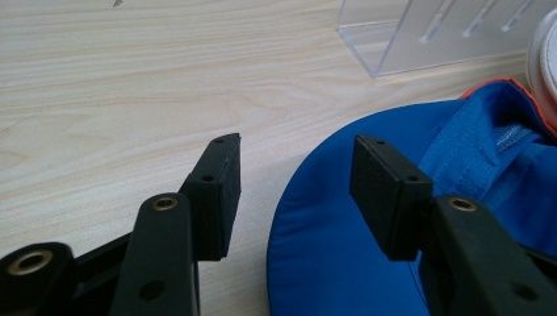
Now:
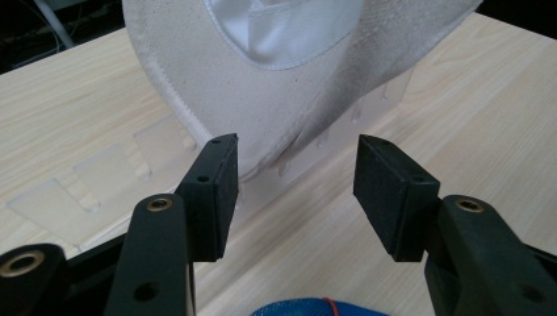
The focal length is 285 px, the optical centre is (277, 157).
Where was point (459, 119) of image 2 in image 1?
out of view
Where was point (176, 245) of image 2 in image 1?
on the gripper
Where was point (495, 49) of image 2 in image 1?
out of view
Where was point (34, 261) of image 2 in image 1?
on the gripper
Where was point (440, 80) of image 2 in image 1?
out of view
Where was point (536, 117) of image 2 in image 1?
out of view
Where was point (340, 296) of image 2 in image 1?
out of view
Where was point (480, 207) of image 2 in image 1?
on the gripper
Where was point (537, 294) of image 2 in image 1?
on the gripper
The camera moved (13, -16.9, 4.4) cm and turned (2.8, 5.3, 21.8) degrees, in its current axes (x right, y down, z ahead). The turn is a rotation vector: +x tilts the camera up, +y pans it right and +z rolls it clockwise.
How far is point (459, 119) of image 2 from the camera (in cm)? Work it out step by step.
Same point in image 1: out of view, so can't triangulate
Depth ~ 26.8 cm
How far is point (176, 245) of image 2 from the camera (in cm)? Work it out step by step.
Same point in image 1: it moves with the camera, so can't triangulate
Depth ~ 5.8 cm
